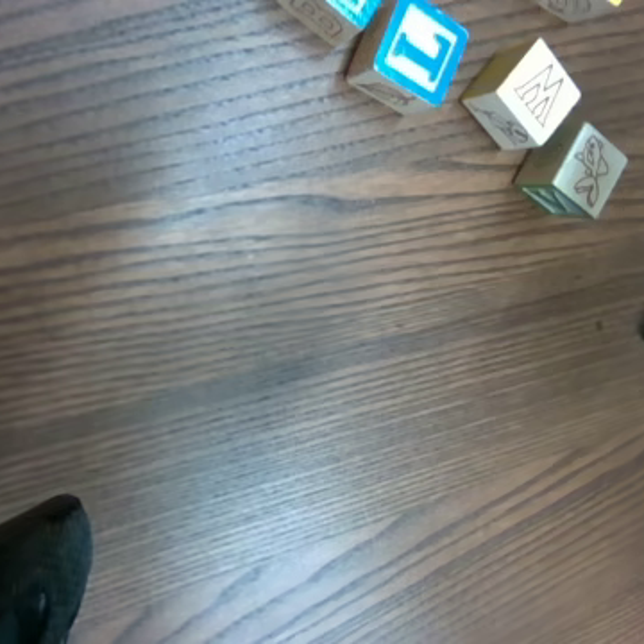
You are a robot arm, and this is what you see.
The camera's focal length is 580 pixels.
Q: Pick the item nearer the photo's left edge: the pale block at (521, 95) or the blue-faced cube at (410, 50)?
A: the blue-faced cube
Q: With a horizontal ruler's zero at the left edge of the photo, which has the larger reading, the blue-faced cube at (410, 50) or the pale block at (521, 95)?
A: the pale block
